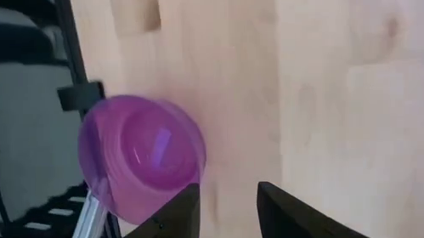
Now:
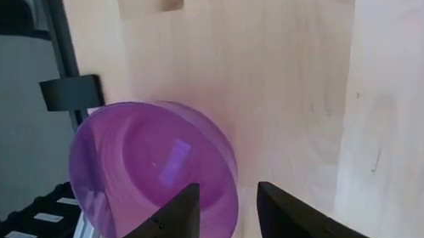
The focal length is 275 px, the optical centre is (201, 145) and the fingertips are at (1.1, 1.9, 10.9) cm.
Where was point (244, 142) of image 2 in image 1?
[211, 129]
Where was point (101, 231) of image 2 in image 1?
[103, 210]
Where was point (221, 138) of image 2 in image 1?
[193, 127]
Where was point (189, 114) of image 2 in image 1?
[170, 107]
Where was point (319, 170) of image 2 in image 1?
[267, 148]
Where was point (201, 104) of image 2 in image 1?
[178, 100]
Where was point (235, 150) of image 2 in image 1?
[204, 135]
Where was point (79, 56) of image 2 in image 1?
[87, 67]
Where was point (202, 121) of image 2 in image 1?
[179, 113]
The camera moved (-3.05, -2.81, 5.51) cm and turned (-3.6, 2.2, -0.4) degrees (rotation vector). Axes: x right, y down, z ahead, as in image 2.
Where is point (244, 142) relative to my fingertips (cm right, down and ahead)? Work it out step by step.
Match in image 1: (211, 129)
Lens distortion: small
Without the rotation = (211, 129) rotated by (3.6, -2.2, 0.4) degrees = (201, 112)
Parallax in x = 201 - 244 = -43 px
Pixels from centre = 201 - 201 = 0 px
Depth = (focal length · move right - pixels from centre · move ahead) / parallax = (275 · (-3.05) - 0 · 5.51) / (-43) = (-838.75 - 0) / (-43) = -838.75 / (-43) = 19.5 cm
Right of the camera = (x - centre x) · depth / focal length = (244 - 201) · 19.5 / 275 = 3.0 cm
Down from the camera = (y - centre y) · depth / focal length = (142 - 145) · 19.5 / 275 = -0.2 cm
From the fingertips = (right, down, depth) - fingertips = (3.0, -0.2, 19.5) - (1.1, 1.9, 10.9) = (1.9, -2.1, 8.6) cm
Would the fingertips close on that exact spot? no
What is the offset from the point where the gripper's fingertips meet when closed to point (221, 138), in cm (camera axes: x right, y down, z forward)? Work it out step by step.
Match in image 1: (193, 127)
Lens distortion: small
Without the rotation = (193, 127) rotated by (3.6, -2.2, 0.4) degrees = (183, 109)
Parallax in x = 183 - 221 = -38 px
Pixels from centre = 183 - 201 = -18 px
Depth = (focal length · move right - pixels from centre · move ahead) / parallax = (275 · (-3.05) - (-18) · 5.51) / (-38) = (-838.75 - (-99.18)) / (-38) = -739.57 / (-38) = 19.5 cm
Right of the camera = (x - centre x) · depth / focal length = (221 - 201) · 19.5 / 275 = 1.4 cm
Down from the camera = (y - centre y) · depth / focal length = (138 - 145) · 19.5 / 275 = -0.5 cm
From the fingertips = (right, down, depth) - fingertips = (1.4, -0.5, 19.5) - (1.1, 1.9, 10.9) = (0.3, -2.4, 8.6) cm
Would the fingertips close on that exact spot? no
